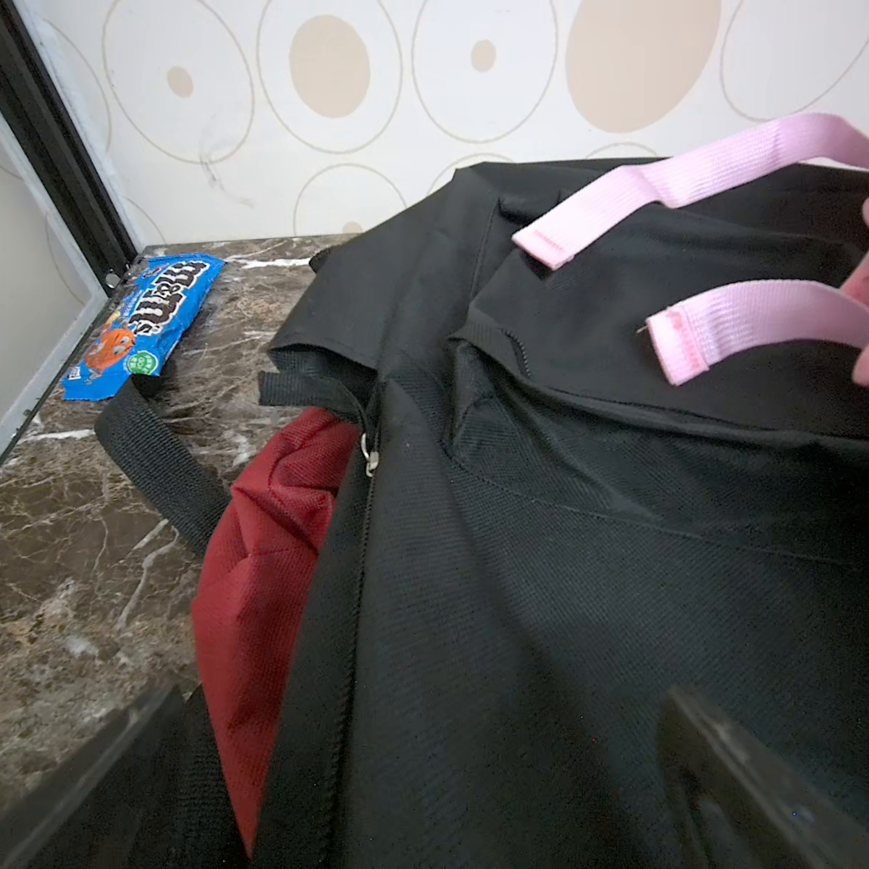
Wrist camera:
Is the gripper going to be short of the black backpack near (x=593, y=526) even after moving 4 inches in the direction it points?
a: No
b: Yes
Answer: a: No
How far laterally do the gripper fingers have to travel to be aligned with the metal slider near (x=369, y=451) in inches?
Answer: left by 0.6 inches
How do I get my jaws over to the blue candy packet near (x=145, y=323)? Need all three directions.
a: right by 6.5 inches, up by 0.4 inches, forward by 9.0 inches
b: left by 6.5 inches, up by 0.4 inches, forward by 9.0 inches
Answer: b: left by 6.5 inches, up by 0.4 inches, forward by 9.0 inches
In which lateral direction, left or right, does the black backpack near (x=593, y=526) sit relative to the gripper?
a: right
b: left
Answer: a: right
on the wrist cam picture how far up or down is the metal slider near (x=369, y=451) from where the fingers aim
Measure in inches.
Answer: up by 0.6 inches
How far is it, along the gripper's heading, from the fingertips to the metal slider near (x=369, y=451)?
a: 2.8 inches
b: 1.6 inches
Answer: a: 2.8 inches
